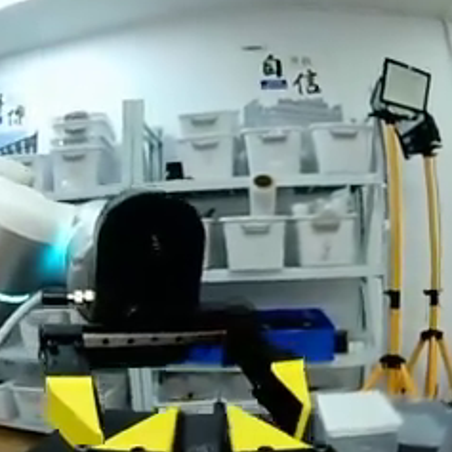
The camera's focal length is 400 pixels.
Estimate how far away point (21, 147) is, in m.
2.52
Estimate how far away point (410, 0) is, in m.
1.96
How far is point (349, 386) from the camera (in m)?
2.12
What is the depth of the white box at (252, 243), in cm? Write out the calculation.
Actual size ≈ 24.8 cm
Endpoints: (226, 243), (283, 243)
Size in the image = 283 - 226 = 57 px
Depth = focal length × actual size / size in the image = 400 × 24.8 / 57 = 174.0 cm
